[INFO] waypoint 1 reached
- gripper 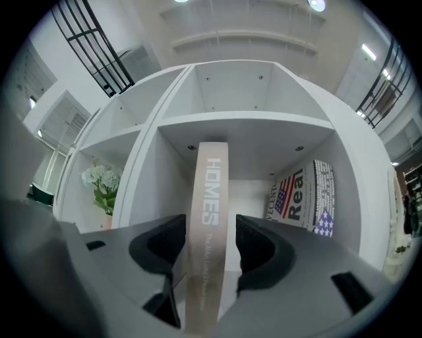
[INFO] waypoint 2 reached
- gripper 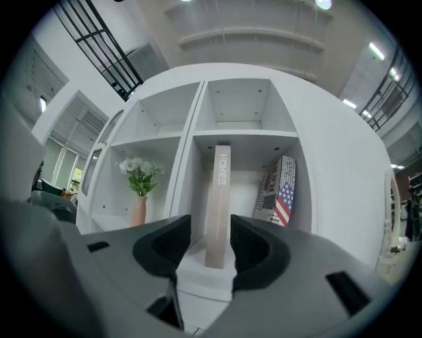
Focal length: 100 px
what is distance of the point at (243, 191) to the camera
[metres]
I'd say 0.387 m.
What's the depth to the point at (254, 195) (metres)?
0.369 m or so.
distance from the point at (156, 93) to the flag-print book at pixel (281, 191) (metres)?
Close to 0.642 m.
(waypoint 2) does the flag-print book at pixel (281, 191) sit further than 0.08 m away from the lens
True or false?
true
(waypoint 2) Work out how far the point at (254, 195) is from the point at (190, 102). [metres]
Looks like 0.530 m.
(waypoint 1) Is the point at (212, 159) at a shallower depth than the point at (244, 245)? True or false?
false
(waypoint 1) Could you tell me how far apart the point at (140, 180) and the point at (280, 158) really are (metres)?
Around 0.224 m.
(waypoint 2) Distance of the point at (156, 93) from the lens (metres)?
Maybe 0.401 m.
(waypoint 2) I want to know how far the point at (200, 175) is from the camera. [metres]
Roughly 0.309 m from the viewpoint.
